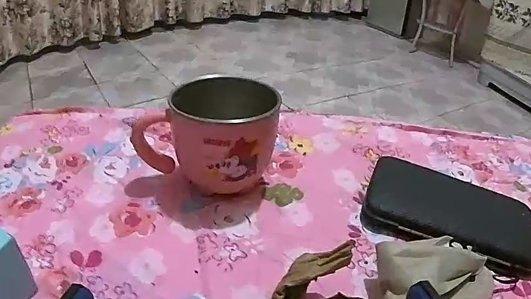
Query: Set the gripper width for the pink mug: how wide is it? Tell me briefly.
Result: Edge to edge, the pink mug spans 10.0 cm.
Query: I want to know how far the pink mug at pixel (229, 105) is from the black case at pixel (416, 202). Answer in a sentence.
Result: The black case at pixel (416, 202) lies at a distance from the pink mug at pixel (229, 105) of about 16.2 cm.
